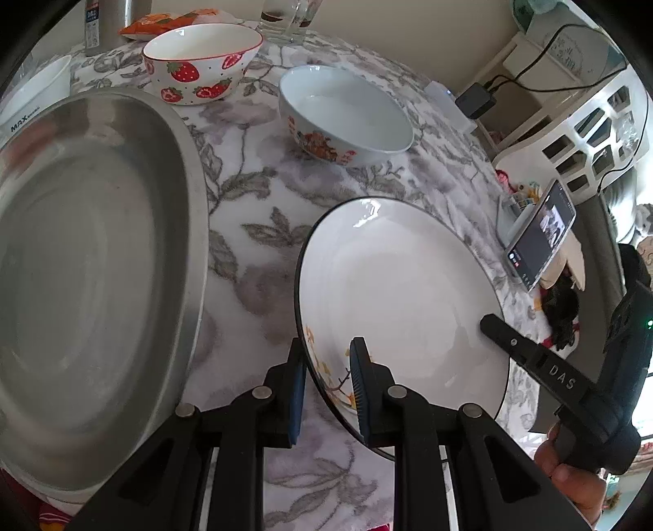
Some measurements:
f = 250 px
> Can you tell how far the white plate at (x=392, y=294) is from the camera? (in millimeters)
177 mm
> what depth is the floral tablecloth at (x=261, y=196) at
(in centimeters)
16.6 cm
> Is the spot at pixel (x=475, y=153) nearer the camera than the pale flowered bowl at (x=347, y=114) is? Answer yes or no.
no
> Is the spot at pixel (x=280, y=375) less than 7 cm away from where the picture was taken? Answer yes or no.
no
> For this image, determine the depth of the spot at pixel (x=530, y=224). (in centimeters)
23.5 cm
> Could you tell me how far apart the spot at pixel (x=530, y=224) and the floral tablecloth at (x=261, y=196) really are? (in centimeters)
31.5 cm
